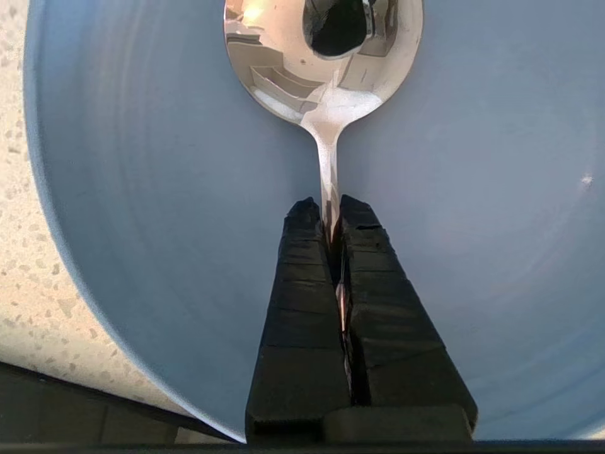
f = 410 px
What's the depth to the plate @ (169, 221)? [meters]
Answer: About 0.124 meters
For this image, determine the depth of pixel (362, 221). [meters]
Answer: About 0.118 meters
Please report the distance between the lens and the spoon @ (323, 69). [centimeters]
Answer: About 11.4 centimeters
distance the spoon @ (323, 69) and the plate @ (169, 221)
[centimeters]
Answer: About 6.4 centimeters
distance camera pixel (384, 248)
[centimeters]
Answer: About 10.6 centimeters
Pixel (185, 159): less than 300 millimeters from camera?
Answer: Yes
